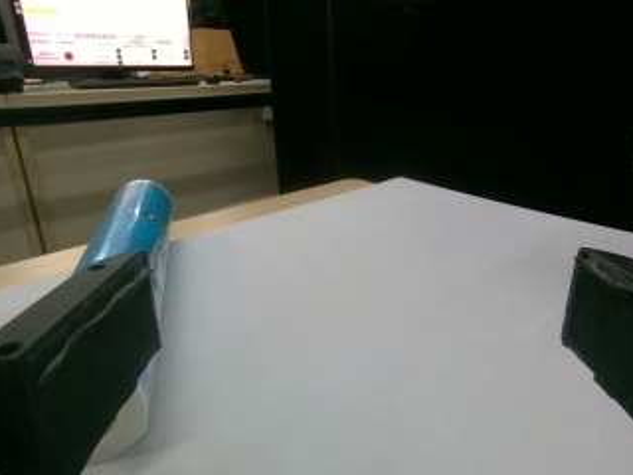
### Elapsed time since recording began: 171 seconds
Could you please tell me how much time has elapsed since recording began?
171 seconds

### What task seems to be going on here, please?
The open gripper seems to be getting ready to pick up an object from the white surface.

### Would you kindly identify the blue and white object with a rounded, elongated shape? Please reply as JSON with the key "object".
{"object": "cylindrical tube-like container"}

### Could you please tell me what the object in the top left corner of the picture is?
It is a computer monitor with its screen switched on.

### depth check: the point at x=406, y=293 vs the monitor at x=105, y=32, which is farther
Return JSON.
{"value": "monitor at x=105, y=32"}

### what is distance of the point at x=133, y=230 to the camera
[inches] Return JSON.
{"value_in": 13.0}

